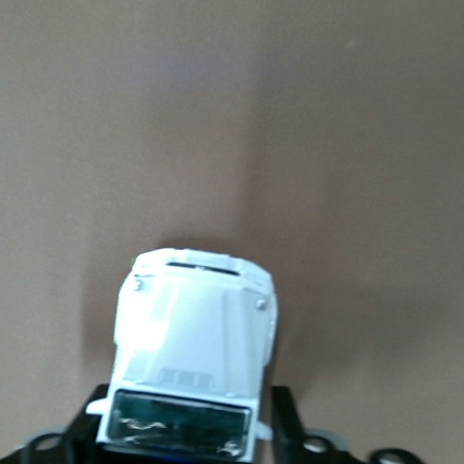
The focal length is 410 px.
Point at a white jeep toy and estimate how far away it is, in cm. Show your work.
Position in the image: (196, 317)
Opposite edges: (172, 457), (195, 250)
Span in the image = √((195 - 172)² + (457 - 250)²) = 208 px
Real span ≈ 6.2 cm
Depth = focal length · real span / span in the image = 410 · 6.2 / 208 = 12.2 cm
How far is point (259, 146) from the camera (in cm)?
14.6
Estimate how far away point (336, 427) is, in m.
0.161
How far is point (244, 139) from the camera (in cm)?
14.6
